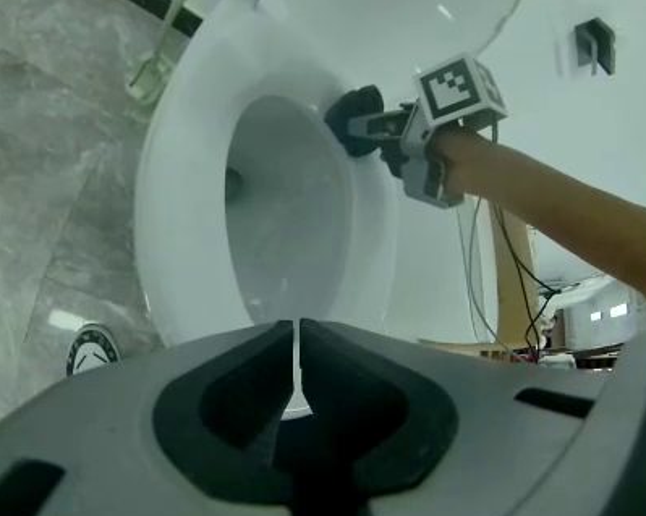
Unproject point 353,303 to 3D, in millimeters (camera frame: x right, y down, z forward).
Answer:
(40, 58, 323)

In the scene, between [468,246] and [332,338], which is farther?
[468,246]

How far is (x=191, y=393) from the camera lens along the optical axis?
0.194 feet

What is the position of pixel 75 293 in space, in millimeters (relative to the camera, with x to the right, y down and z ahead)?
(-470, 99, 347)

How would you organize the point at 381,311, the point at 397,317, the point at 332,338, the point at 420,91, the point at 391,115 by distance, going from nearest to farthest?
the point at 332,338
the point at 420,91
the point at 391,115
the point at 381,311
the point at 397,317

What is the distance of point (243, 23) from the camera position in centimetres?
18.1

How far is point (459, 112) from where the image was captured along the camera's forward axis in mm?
199

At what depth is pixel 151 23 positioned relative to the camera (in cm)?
41.1

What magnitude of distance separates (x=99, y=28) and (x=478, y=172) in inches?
36.37

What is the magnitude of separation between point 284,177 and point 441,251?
0.581 m

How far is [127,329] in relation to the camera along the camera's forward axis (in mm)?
420

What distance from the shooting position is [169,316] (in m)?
0.161

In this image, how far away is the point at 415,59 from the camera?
1.077 ft

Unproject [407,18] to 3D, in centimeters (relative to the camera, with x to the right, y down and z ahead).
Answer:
(15.0, -36.4, 26.7)

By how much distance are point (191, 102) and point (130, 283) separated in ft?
1.440

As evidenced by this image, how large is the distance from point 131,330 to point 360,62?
68.5cm

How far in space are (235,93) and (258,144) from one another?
0.220m

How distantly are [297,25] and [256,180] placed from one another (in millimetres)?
303

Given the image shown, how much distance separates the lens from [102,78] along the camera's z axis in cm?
34.7

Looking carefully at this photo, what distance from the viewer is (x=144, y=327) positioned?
1.470 ft

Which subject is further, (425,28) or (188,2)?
(188,2)

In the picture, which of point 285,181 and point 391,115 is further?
point 285,181

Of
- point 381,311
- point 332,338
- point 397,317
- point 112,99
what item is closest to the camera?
point 332,338
